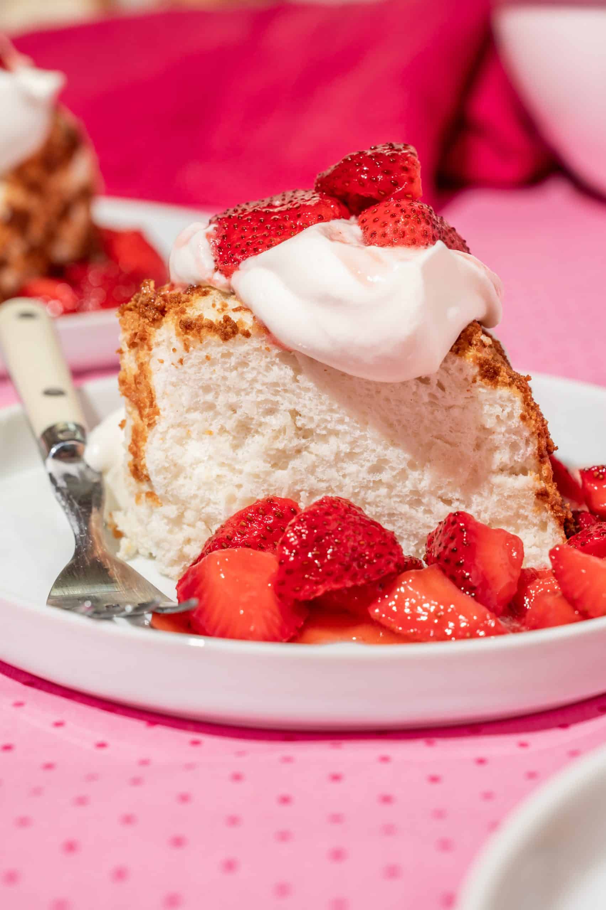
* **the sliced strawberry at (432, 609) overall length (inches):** 1.0
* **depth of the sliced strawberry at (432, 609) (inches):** 11.6
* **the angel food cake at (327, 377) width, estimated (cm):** 9.4
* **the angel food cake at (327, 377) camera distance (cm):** 33.9
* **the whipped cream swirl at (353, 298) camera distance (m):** 0.317
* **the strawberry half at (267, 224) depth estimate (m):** 0.341
